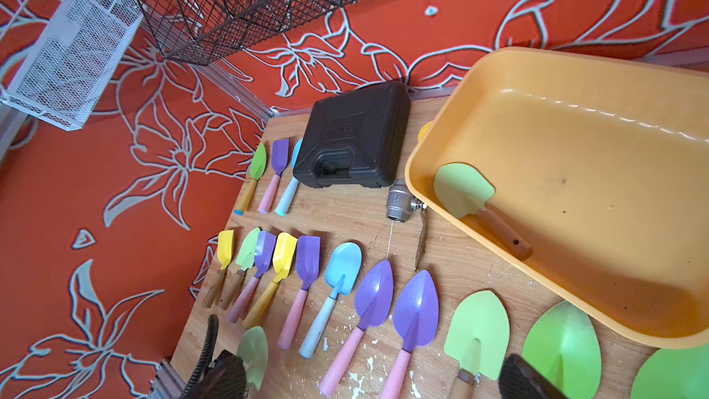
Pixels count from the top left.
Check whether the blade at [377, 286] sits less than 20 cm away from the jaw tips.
no

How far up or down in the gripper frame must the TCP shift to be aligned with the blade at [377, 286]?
20.7 cm down

